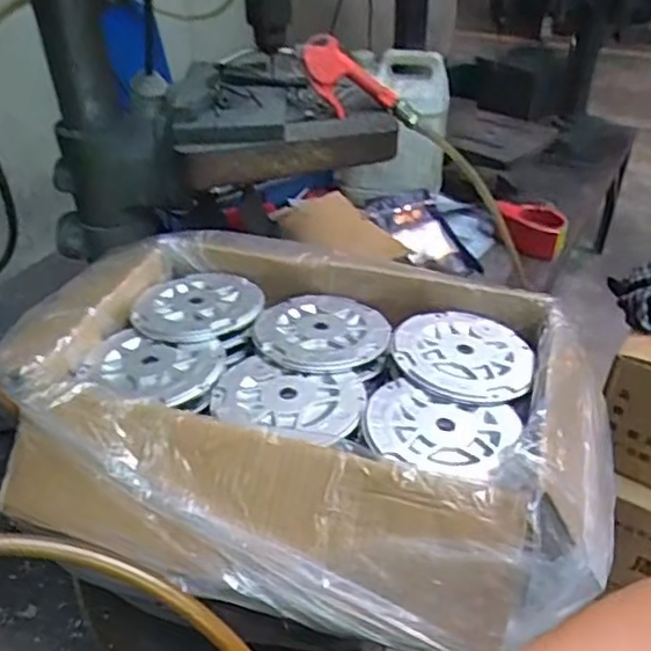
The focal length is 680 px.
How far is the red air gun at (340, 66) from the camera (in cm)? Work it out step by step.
Edges: (311, 38), (391, 109)
Real span ≈ 13.1 cm
Span in pixels = √((391 − 311)² + (109 − 38)²) = 107 px
Distance from the camera = focal length × real span ÷ span in pixels = 680 × 13.1 ÷ 107 = 83.3 cm
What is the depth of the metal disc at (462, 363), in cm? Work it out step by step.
Edges: (393, 334), (533, 378)
Real span ≈ 14.2 cm
Span in pixels = √((533 − 393)² + (378 − 334)²) = 147 px
Distance from the camera = focal length × real span ÷ span in pixels = 680 × 14.2 ÷ 147 = 65.7 cm
